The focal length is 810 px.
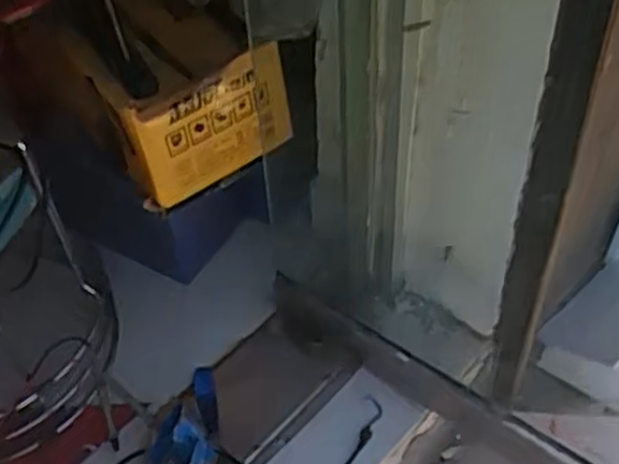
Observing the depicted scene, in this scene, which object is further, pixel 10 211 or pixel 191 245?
pixel 191 245

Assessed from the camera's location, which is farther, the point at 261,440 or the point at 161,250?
the point at 161,250

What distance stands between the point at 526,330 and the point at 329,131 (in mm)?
374

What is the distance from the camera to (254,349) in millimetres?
1080

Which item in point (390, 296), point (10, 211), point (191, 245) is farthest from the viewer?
point (191, 245)

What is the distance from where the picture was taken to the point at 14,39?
0.961 metres

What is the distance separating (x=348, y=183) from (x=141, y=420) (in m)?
0.423

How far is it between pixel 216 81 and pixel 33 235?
0.353 metres

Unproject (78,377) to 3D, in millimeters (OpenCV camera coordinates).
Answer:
(-287, 182, 1007)

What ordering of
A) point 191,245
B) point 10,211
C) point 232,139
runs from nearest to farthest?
point 10,211, point 232,139, point 191,245

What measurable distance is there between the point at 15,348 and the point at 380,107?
20.00 inches

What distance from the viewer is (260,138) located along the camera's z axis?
3.264ft

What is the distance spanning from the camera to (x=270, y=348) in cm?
107.3

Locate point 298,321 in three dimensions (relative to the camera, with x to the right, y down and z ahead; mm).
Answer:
(-15, 119, 1070)

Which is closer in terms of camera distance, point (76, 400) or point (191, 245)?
point (76, 400)

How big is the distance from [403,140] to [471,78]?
5.57 inches

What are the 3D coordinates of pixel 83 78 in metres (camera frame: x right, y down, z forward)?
(-0.263, -0.178, 0.946)

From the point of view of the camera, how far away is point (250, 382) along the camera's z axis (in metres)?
1.051

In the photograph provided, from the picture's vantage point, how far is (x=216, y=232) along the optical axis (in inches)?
47.95

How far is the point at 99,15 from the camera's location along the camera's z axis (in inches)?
37.89

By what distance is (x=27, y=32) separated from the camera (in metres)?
0.946

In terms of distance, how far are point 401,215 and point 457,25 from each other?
0.304 metres

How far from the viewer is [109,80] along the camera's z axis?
0.918 m
